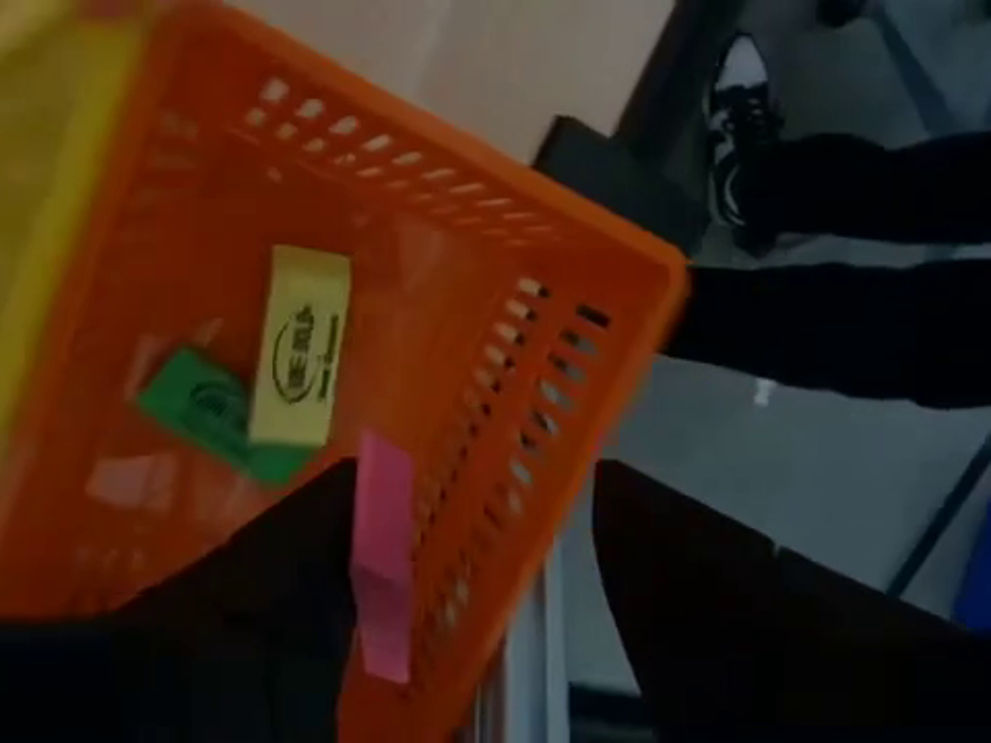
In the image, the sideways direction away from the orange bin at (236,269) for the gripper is right.
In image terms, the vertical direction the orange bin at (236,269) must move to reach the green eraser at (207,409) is down.
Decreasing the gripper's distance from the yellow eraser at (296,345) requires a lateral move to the left.
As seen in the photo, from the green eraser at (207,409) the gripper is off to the right.
